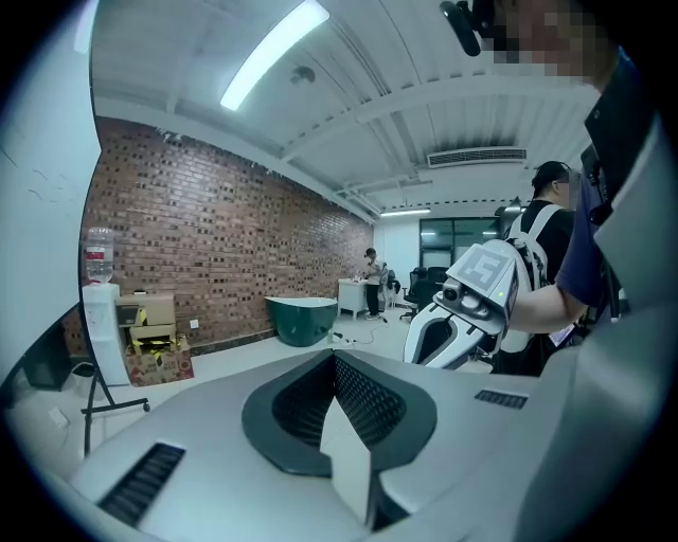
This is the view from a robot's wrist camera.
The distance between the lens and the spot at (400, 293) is 4511 millimeters.
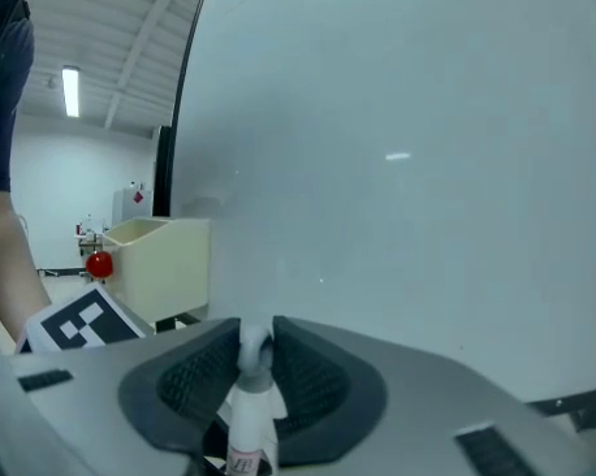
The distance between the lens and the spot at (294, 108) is 159 millimeters.
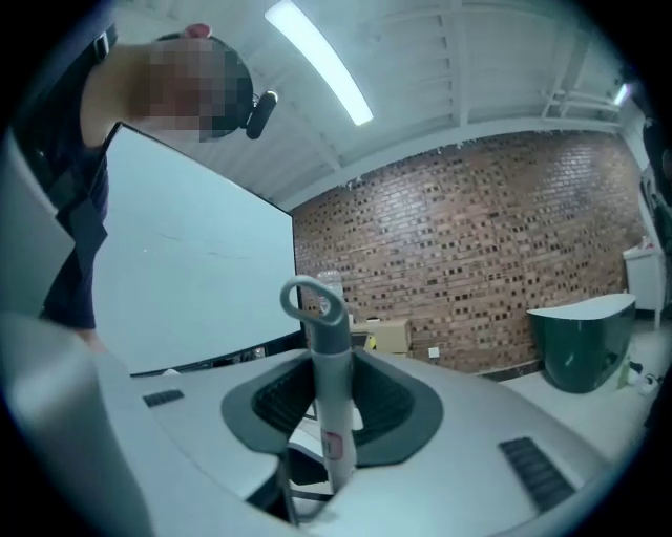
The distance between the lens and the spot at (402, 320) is 1328 millimeters.
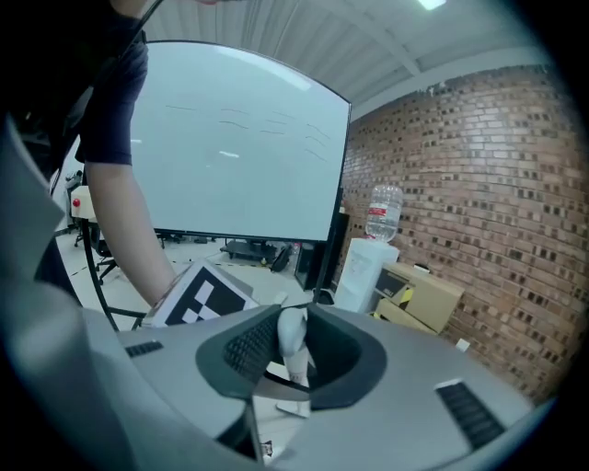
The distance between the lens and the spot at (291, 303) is 1410 millimeters.
